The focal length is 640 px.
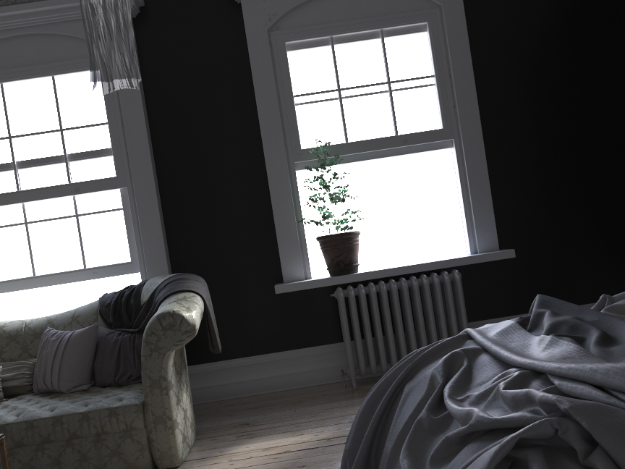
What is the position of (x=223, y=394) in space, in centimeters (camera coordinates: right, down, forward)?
(-76, 136, 541)

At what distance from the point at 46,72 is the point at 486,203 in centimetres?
382

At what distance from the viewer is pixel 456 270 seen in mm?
5182

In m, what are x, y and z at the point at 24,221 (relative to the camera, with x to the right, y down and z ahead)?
(-2.42, -0.11, 5.39)

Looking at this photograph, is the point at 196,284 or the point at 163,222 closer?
the point at 196,284

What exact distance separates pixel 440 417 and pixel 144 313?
282 cm

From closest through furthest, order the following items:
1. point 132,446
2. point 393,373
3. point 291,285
point 393,373 < point 132,446 < point 291,285

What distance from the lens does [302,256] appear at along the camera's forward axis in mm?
5410

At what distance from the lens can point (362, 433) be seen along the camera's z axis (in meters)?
2.84

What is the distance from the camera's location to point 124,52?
7.32 feet

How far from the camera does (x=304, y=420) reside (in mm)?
4424

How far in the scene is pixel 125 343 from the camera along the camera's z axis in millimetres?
4372

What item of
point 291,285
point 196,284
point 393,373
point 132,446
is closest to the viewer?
point 393,373

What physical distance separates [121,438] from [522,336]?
8.05ft

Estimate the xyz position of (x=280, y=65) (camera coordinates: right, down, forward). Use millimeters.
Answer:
(-269, -1412, 5414)

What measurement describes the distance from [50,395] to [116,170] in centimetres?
192

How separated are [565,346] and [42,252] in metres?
4.50

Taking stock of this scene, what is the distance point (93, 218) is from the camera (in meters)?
5.42

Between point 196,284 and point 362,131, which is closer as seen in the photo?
point 196,284

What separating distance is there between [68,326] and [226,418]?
1.37 metres

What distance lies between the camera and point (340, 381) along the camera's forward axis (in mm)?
5445

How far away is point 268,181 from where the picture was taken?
5503 millimetres

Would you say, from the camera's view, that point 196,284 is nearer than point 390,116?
Yes
